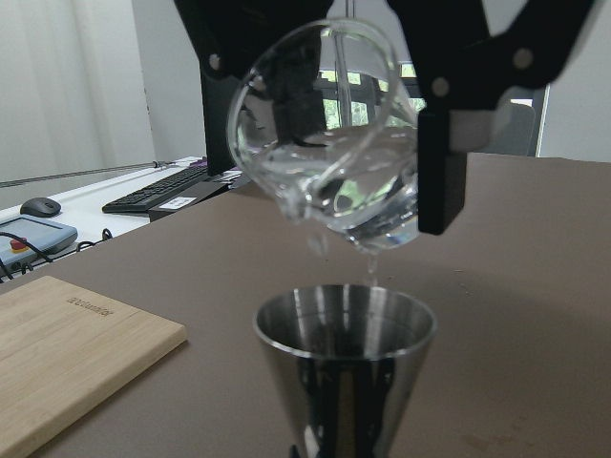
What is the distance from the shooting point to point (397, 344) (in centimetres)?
12.7

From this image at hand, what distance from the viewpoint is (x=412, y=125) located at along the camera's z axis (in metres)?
0.116

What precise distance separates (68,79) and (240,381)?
245.5 cm

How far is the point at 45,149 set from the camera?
251.1cm

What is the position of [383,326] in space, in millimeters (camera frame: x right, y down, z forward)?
(23, 28, 131)

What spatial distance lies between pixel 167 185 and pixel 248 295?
2.743ft

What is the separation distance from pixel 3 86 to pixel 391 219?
9.080ft

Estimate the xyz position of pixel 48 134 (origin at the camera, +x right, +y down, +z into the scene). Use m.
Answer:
(-1.461, -0.553, 2.511)

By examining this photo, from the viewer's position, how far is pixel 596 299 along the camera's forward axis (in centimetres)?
49.2

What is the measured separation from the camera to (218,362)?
1.356 feet

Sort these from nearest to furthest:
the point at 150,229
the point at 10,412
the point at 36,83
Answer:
the point at 10,412 → the point at 150,229 → the point at 36,83

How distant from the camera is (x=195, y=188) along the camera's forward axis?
111.2 cm

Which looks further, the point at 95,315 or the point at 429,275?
the point at 429,275

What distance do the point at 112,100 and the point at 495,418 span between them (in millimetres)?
2454

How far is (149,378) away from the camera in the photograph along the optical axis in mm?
395

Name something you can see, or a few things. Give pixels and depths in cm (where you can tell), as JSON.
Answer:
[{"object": "small grey steel hourglass-shaped jigger", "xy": [344, 334], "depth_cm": 13.6}, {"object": "small clear glass tumbler", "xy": [286, 154]}]

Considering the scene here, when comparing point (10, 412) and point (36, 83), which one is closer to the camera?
point (10, 412)

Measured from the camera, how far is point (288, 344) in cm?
12.8
